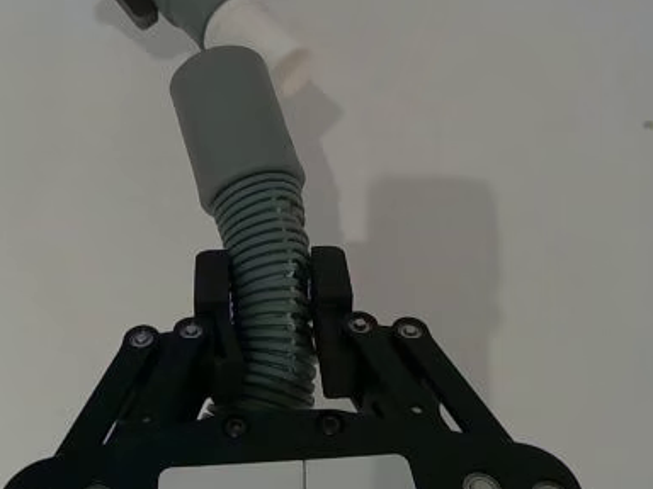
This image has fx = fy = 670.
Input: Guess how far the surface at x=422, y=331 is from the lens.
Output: Estimated at 0.153 m.
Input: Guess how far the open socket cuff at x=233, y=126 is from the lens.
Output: Estimated at 0.173 m.
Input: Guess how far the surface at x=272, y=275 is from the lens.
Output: Estimated at 0.163 m.
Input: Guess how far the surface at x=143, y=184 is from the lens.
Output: Estimated at 0.278 m.
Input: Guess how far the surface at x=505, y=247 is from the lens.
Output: Estimated at 0.273 m.
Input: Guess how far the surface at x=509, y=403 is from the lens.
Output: Estimated at 0.247 m.
